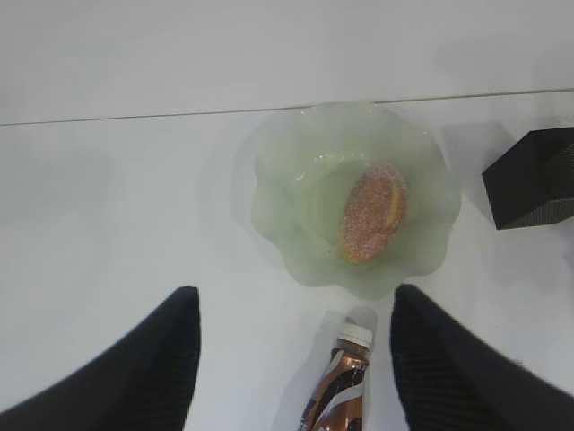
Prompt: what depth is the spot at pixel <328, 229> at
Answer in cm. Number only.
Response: 50.2

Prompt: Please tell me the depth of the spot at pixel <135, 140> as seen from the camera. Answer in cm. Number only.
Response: 53.7

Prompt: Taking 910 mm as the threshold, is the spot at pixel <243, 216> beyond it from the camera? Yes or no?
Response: no

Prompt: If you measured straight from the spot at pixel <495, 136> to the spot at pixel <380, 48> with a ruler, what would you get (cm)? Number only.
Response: 18.4

